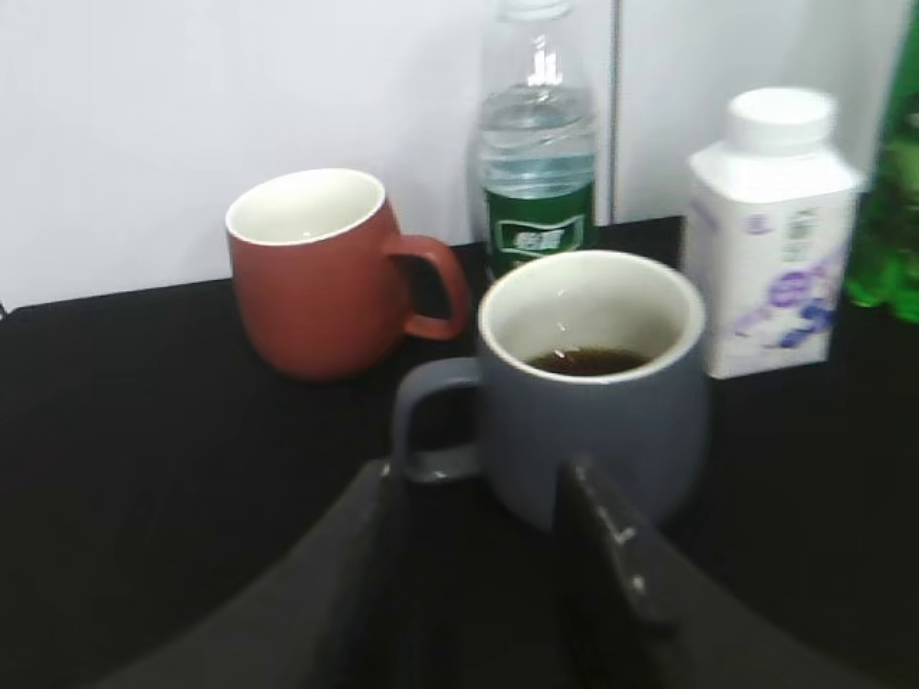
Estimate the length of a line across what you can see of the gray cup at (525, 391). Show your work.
Actual size ≈ 10.9 cm
Edge pixels: (398, 391), (707, 391)
Size in the image = 707 − 398 = 309 px
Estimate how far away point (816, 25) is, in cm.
38.8
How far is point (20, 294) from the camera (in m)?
0.437
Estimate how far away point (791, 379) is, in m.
0.319
